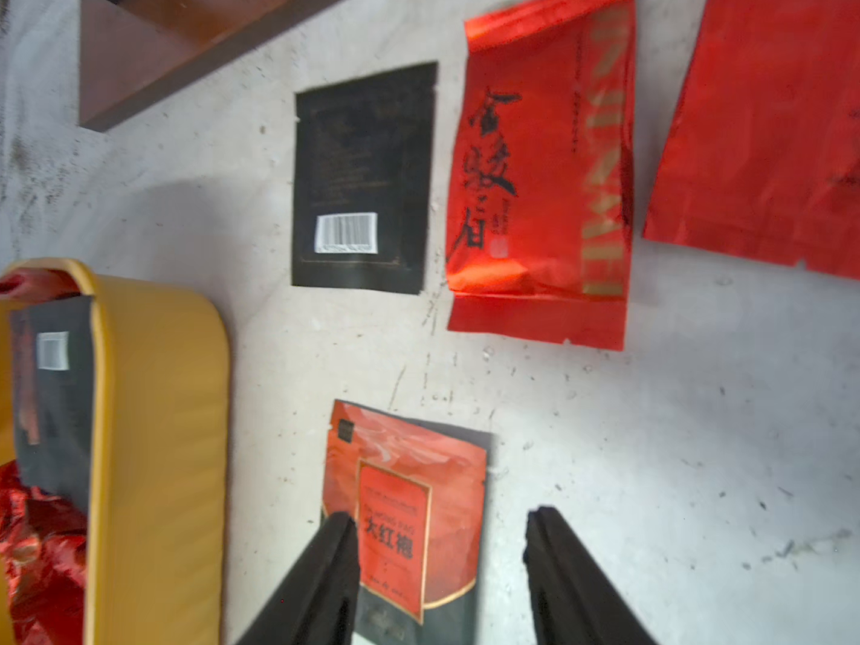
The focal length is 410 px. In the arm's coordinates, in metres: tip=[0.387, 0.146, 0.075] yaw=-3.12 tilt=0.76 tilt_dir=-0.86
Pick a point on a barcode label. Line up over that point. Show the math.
Barcode label: at (346, 233)
Where the gripper would land: (522, 469)
Error right in the picture ≈ -0.077 m
Error up in the picture ≈ 0.086 m
Picture right, in the arm's axes = (cos(yaw), sin(yaw)) = (cos(-3.12), sin(-3.12)) = (-1.000, -0.022)
Picture up, in the arm's axes = (-sin(yaw), cos(yaw)) = (0.022, -1.000)
Move = error right × picture right + error up × picture up = -0.077 × (-1.000, -0.022) + 0.086 × (0.022, -1.000) = (0.079, -0.084) m
Goal = tip + move = (0.387, 0.146) + (0.079, -0.084) = (0.466, 0.062) m
Distance to move = √(0.079² + (-0.084)²) = 0.115 m
Lined up already (within 0.02 m)? 0.115 ≥ 0.02, so no
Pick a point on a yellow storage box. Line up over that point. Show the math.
Yellow storage box: at (161, 341)
Where the gripper would land: (522, 469)
Error right in the picture ≈ -0.157 m
Error up in the picture ≈ 0.040 m
Picture right, in the arm's axes = (cos(yaw), sin(yaw)) = (cos(-3.12), sin(-3.12)) = (-1.000, -0.022)
Picture up, in the arm's axes = (-sin(yaw), cos(yaw)) = (0.022, -1.000)
Move = error right × picture right + error up × picture up = -0.157 × (-1.000, -0.022) + 0.040 × (0.022, -1.000) = (0.158, -0.037) m
Goal = tip + move = (0.387, 0.146) + (0.158, -0.037) = (0.545, 0.109) m
Distance to move = √(0.158² + (-0.037)²) = 0.162 m
Lined up already (within 0.02 m)? 0.162 ≥ 0.02, so no
